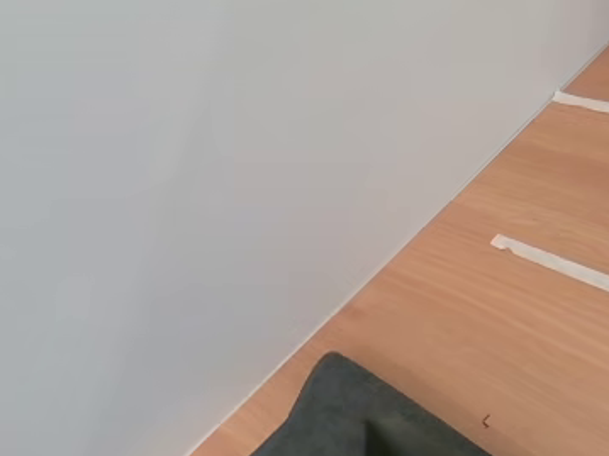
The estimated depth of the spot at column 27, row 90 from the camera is 30.7 centimeters.
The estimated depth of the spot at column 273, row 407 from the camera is 47.4 centimeters.
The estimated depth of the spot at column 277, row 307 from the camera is 47.2 centimeters.
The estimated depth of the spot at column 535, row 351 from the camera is 43.4 centimeters.
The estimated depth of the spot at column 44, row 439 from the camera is 37.7 centimeters.
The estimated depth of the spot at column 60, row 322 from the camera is 35.9 centimeters.
